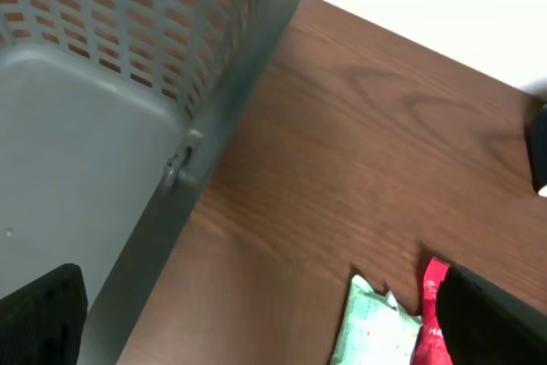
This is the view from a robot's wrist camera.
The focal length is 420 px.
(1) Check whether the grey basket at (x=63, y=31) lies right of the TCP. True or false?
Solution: False.
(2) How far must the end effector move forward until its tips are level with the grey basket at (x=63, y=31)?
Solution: 36.5 cm more.
